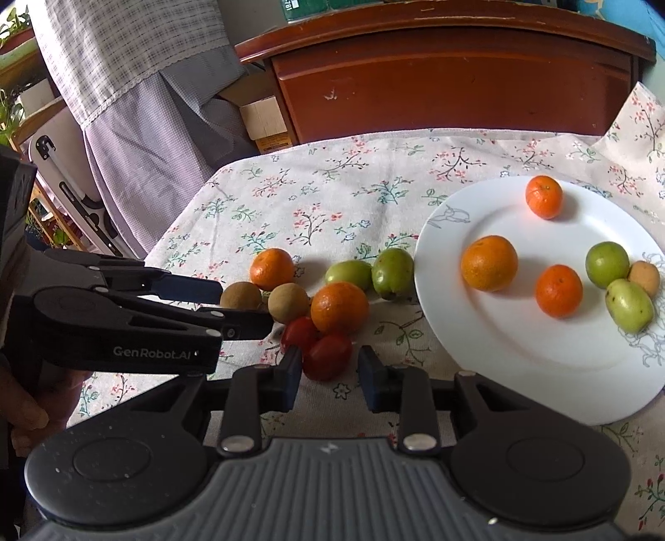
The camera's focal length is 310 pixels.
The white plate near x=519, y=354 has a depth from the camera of 136 mm.
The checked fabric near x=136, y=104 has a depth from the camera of 410 mm.
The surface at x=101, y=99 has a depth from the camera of 380 mm.
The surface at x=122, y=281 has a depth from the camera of 171 mm.
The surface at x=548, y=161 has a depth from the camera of 245 mm.
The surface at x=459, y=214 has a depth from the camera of 210 mm.
